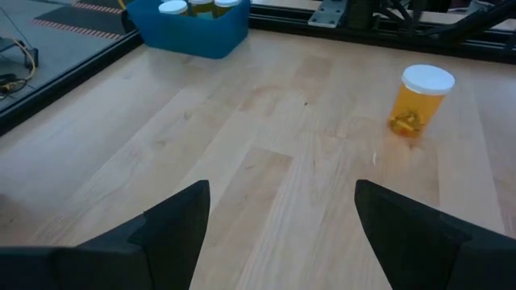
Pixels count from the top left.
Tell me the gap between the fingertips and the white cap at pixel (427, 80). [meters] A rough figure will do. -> 0.23
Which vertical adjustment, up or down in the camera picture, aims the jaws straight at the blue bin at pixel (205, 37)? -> up
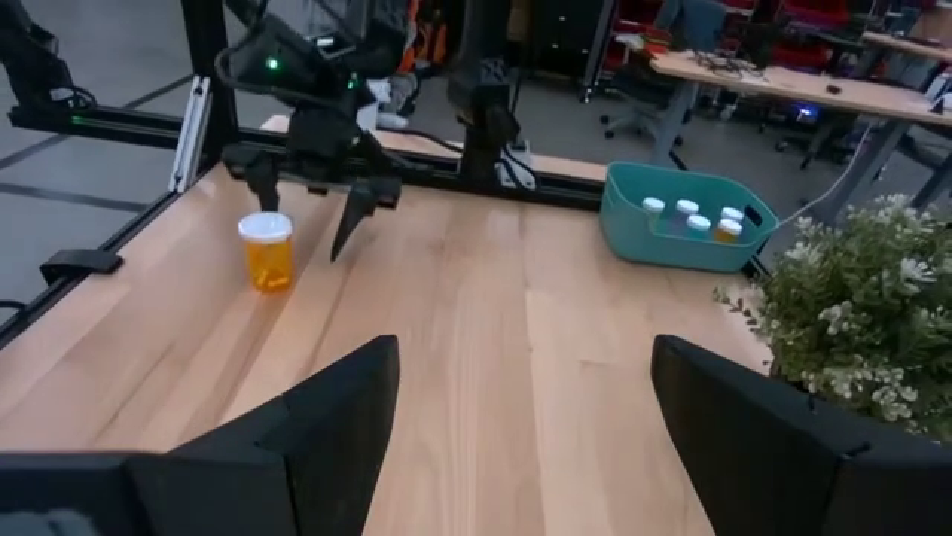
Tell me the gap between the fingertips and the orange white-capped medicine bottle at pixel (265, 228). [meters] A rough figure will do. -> 0.39
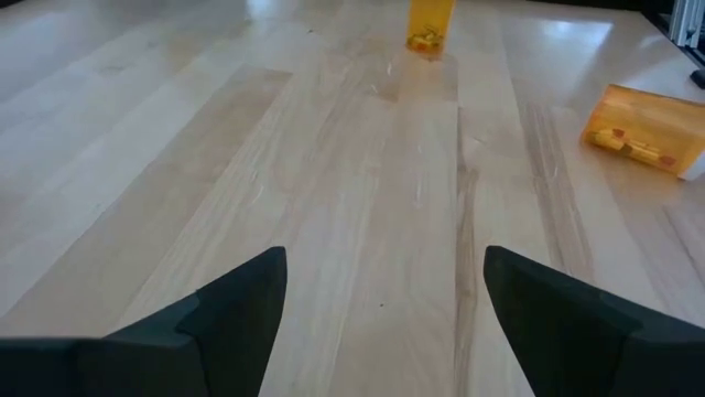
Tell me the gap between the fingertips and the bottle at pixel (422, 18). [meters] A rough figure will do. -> 0.29
